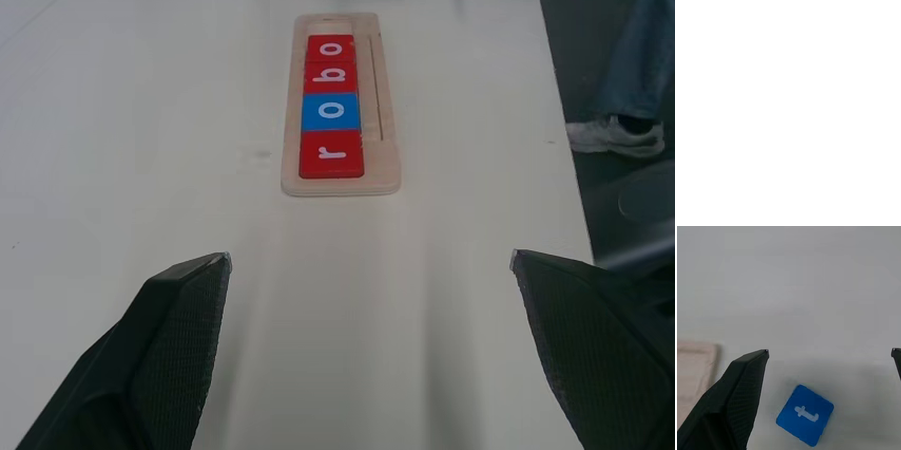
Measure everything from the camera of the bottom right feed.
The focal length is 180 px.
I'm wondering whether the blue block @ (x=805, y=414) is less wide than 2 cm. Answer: No
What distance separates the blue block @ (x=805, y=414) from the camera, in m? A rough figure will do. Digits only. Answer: 0.12
